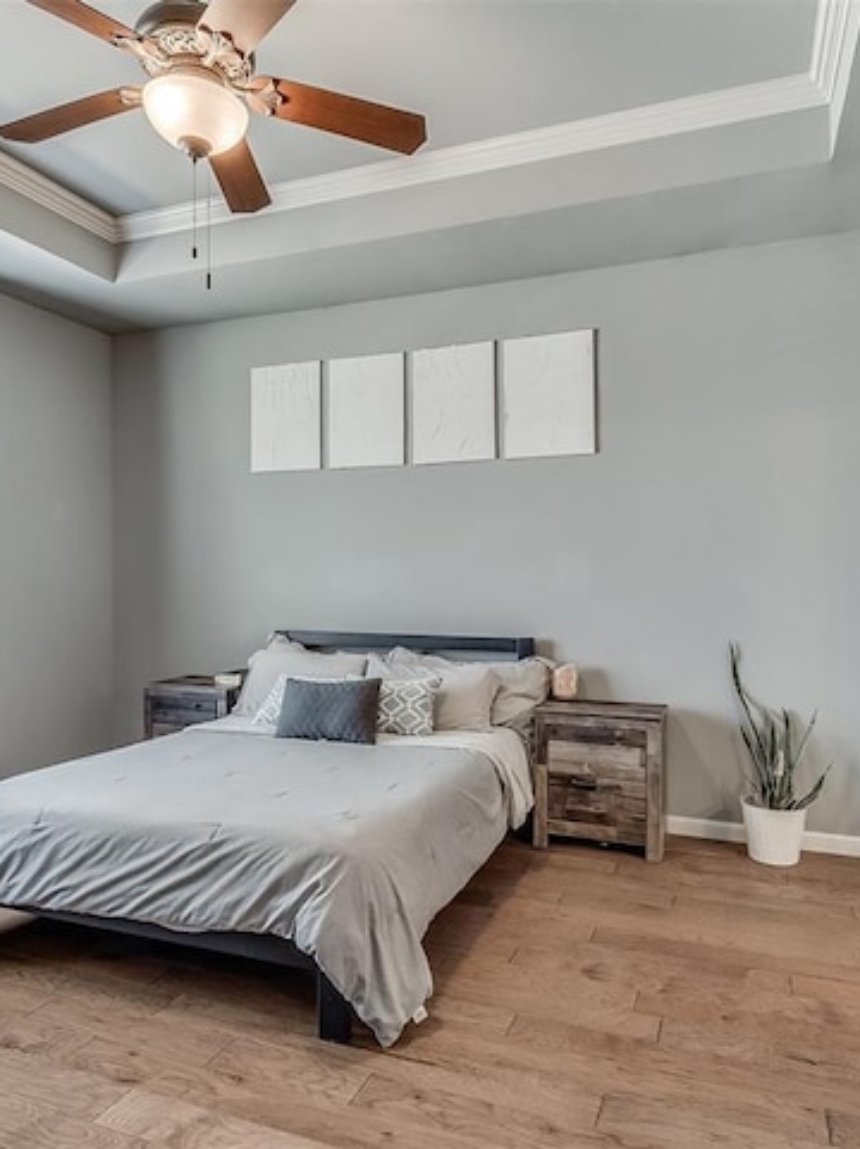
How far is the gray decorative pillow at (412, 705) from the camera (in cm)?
353.5
